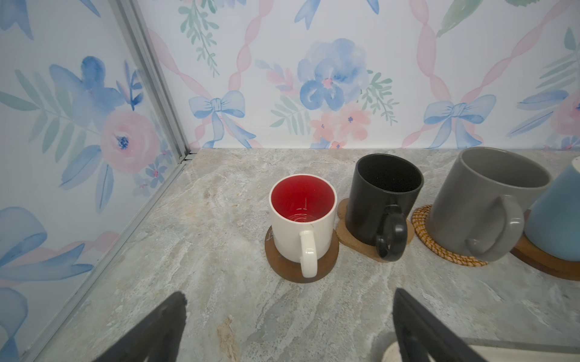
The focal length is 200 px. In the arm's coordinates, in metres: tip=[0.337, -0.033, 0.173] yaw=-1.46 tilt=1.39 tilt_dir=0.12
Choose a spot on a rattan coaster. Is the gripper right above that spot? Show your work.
Rattan coaster: pixel (420, 232)
Where the gripper would land: below the image
Offset right in the image: about 0.202 m
Offset up in the image: about 0.161 m
Image right, in the arm's axes = (cos(yaw), sin(yaw)) = (cos(-1.46), sin(-1.46)) = (0.111, -0.994)
Image up, in the arm's axes = (-sin(yaw), cos(yaw)) = (0.994, 0.111)
Move = offset right * image right + offset up * image up = 0.202 * (0.111, -0.994) + 0.161 * (0.994, 0.111) = (0.182, -0.183) m
Target = tip + move = (0.337, -0.033) + (0.182, -0.183) = (0.519, -0.216) m
Distance to move = sqrt(0.182^2 + (-0.183)^2) = 0.258 m
Lined up (within 0.02 m)? 0.258 >= 0.02, so no
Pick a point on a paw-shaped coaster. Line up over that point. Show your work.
Paw-shaped coaster: pixel (342, 235)
Where the gripper would land: below the image
Offset right in the image: about 0.082 m
Offset up in the image: about 0.159 m
Image right, in the arm's axes = (cos(yaw), sin(yaw)) = (cos(-1.46), sin(-1.46)) = (0.111, -0.994)
Image up, in the arm's axes = (-sin(yaw), cos(yaw)) = (0.994, 0.111)
Move = offset right * image right + offset up * image up = 0.082 * (0.111, -0.994) + 0.159 * (0.994, 0.111) = (0.167, -0.064) m
Target = tip + move = (0.337, -0.033) + (0.167, -0.064) = (0.504, -0.097) m
Distance to move = sqrt(0.167^2 + (-0.064)^2) = 0.179 m
Lined up to begin with (within 0.02 m)? 0.179 >= 0.02, so no
